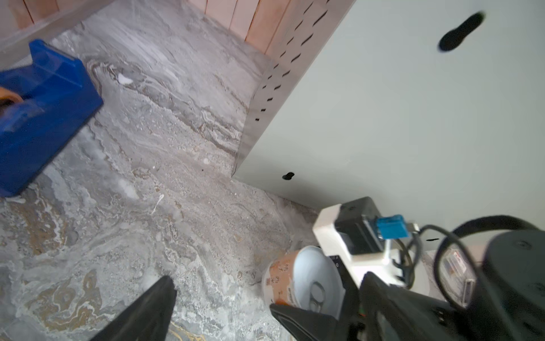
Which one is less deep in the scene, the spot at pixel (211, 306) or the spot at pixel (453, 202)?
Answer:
Pretty sure it's the spot at pixel (211, 306).
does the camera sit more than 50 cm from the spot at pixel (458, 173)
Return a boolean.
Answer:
false
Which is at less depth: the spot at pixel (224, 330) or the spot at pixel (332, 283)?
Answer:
It's the spot at pixel (332, 283).
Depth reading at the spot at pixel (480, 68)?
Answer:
The camera is 14.7 cm from the spot at pixel (480, 68).
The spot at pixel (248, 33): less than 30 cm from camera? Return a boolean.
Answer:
false
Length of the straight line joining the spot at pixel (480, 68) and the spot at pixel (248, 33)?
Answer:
roughly 53.0 cm
